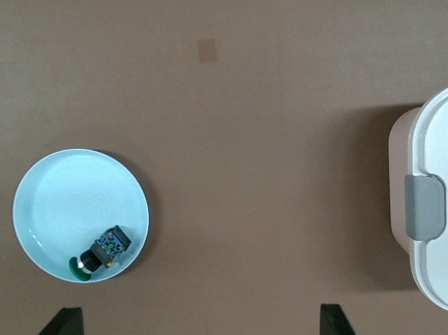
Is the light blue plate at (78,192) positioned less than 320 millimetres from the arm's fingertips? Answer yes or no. No.
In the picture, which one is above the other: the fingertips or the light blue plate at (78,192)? The light blue plate at (78,192).
